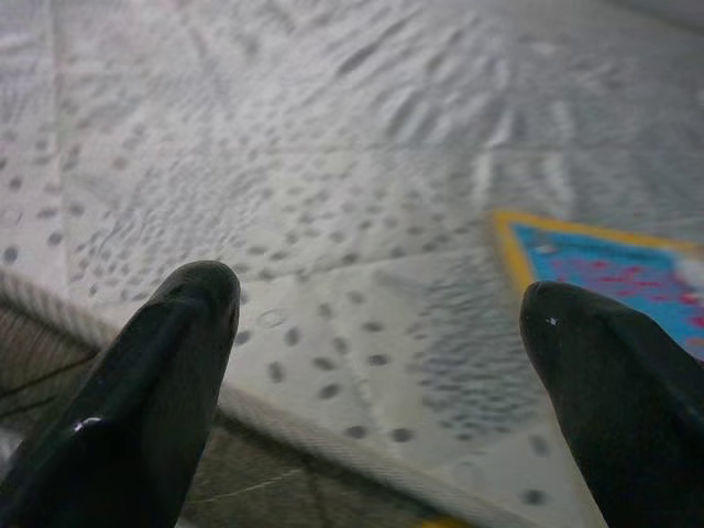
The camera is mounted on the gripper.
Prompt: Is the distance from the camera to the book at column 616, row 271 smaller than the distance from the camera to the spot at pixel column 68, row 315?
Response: Nope

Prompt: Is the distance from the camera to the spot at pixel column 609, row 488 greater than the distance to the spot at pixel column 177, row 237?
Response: Nope

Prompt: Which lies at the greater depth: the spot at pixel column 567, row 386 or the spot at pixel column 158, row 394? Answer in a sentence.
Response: The spot at pixel column 567, row 386 is farther.

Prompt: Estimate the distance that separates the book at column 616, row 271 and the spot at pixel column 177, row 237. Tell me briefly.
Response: Approximately 25.9 centimeters.

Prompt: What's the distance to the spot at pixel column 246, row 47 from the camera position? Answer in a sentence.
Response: I'd estimate 39.0 centimeters.

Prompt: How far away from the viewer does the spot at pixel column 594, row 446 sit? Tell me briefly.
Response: 7.5 centimeters from the camera.

